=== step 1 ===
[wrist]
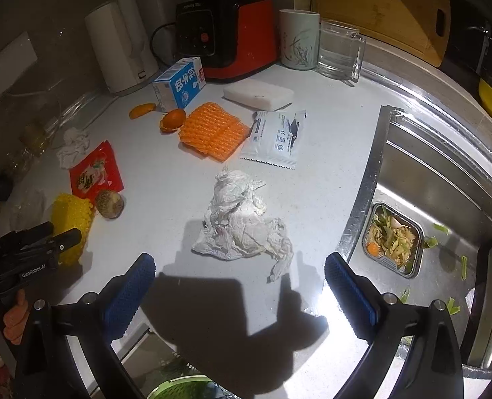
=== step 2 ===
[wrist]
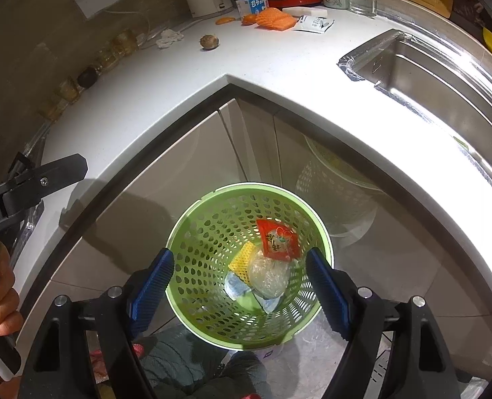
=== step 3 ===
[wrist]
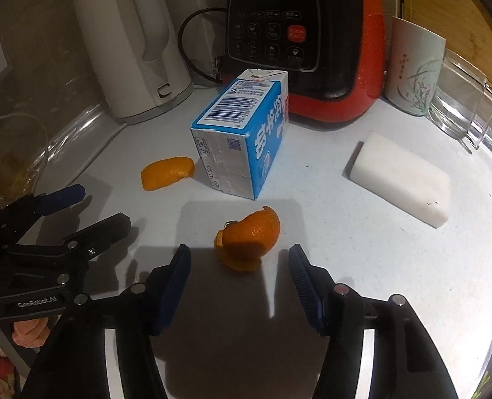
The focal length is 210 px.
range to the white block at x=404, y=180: 13 centimeters
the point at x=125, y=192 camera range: 18 centimeters
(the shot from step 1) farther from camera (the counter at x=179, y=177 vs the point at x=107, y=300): The counter at x=179, y=177
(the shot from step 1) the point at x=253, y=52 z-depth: 33 centimeters
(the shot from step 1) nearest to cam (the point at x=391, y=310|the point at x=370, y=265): The point at x=391, y=310
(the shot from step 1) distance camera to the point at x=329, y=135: 26 centimeters
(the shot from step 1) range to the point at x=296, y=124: 27 centimeters
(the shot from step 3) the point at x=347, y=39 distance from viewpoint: 12 centimeters
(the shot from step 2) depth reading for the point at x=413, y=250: 20 centimeters
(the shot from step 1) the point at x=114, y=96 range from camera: 40 centimeters
